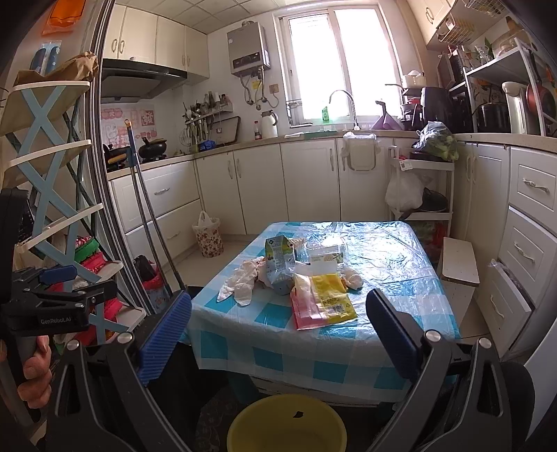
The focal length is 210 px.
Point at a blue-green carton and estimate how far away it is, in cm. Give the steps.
Position in the image: (278, 264)
Edges: (266, 266), (294, 263)
Size in pixels = sqrt((294 - 266)^2 + (266 - 263)^2) = 28 px
Actual size: about 5.7 cm
Distance = focal length * actual size / size in pixels = 210 * 5.7 / 28 = 42.8 cm
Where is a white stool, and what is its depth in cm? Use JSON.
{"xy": [457, 261], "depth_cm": 63.0}
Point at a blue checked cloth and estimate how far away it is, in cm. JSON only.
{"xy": [264, 358], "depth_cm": 33.2}
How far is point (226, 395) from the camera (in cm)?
54.9
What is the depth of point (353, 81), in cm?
141.0
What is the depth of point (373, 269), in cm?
43.3
